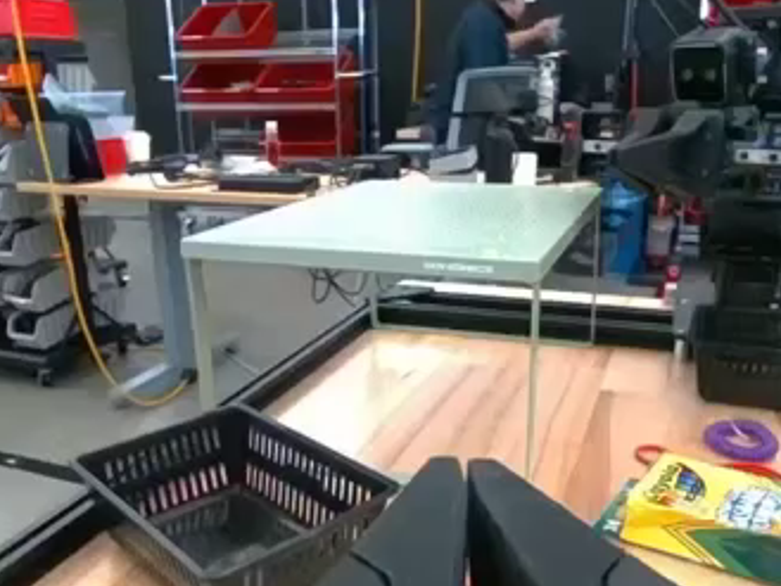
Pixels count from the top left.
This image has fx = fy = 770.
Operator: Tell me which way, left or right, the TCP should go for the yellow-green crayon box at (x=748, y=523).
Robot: right
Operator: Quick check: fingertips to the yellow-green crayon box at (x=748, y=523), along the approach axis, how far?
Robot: 10 in
